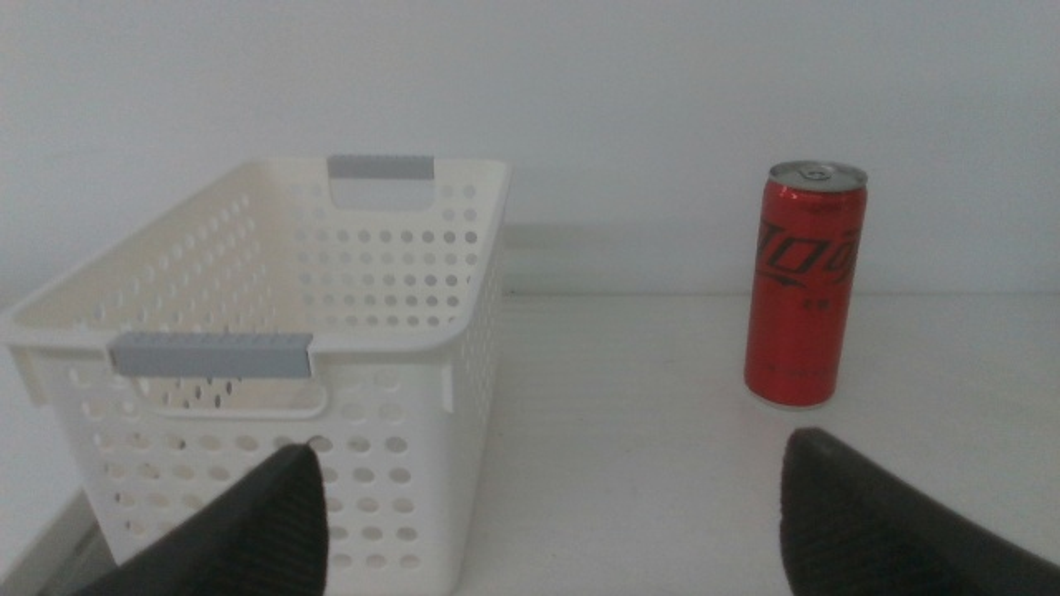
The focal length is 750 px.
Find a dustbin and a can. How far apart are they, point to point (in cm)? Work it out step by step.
Dustbin: pixel (398, 264), depth ≈ 54.0 cm
Can: pixel (805, 283), depth ≈ 42.3 cm
Difference in the image plane ≈ 25.2 cm
Depth difference = 54.0 - 42.3 = 11.7 cm
Distance = √(difference in the image plane² + depth difference²) = √(25.2² + 11.7²) = 27.8 cm
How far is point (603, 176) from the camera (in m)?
0.602
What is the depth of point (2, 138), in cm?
59.7
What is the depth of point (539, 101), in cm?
57.6
